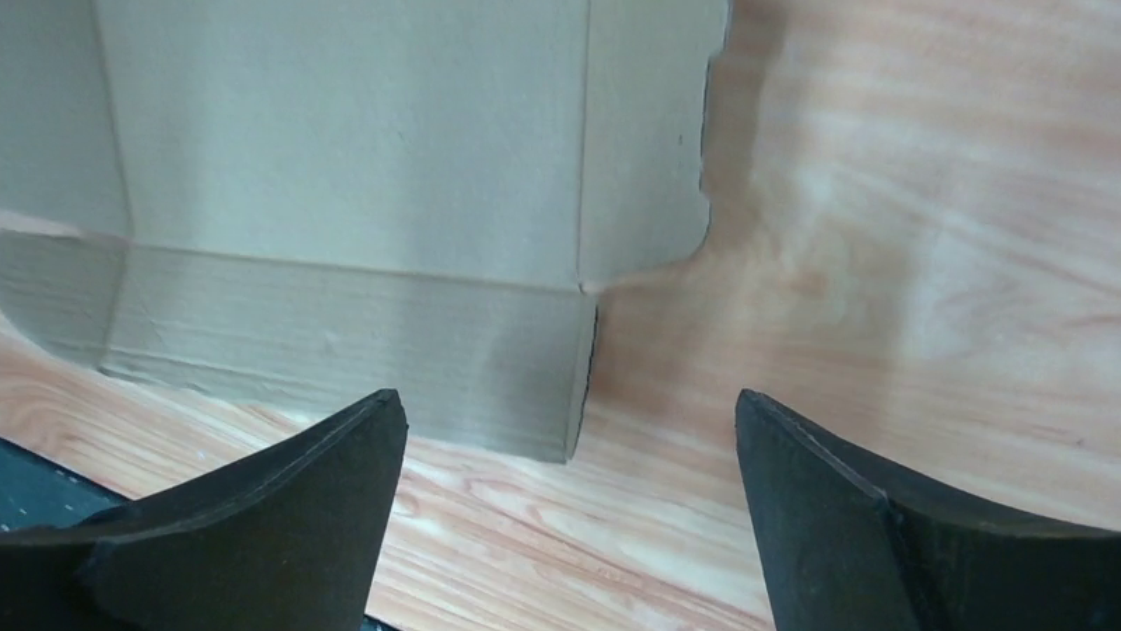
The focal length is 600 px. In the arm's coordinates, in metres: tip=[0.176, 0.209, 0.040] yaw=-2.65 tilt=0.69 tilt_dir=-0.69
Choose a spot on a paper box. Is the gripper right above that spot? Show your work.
Paper box: pixel (363, 181)
Going straight down, the gripper lands at: (582, 368)
Error right in the image ≈ -0.070 m
Error up in the image ≈ 0.054 m
Image right, in the arm's axes = (cos(yaw), sin(yaw)) = (cos(-2.65), sin(-2.65)) = (-0.882, -0.472)
Image up, in the arm's axes = (-sin(yaw), cos(yaw)) = (0.472, -0.882)
Move = error right × image right + error up × image up = -0.070 × (-0.882, -0.472) + 0.054 × (0.472, -0.882) = (0.087, -0.015) m
New position = tip + move = (0.176, 0.209) + (0.087, -0.015) = (0.263, 0.194) m
Distance to move = √(0.087² + (-0.015)²) = 0.088 m
Lined up (within 0.02 m)? 0.088 ≥ 0.02, so no
